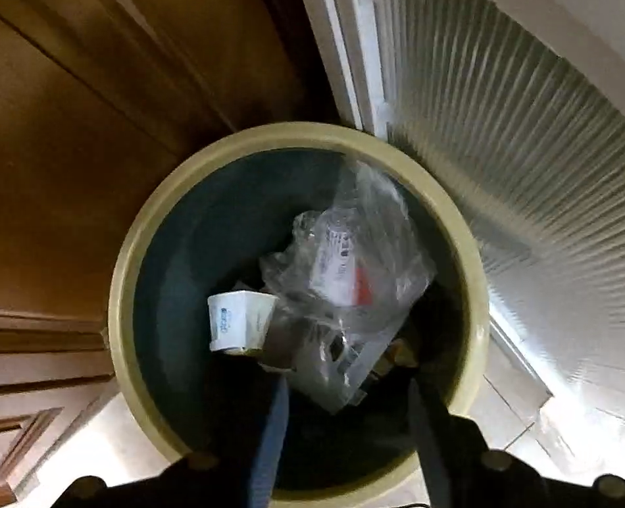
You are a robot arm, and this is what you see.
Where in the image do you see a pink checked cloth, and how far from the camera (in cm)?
No pink checked cloth in view

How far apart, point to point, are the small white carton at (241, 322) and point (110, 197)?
14.6 centimeters

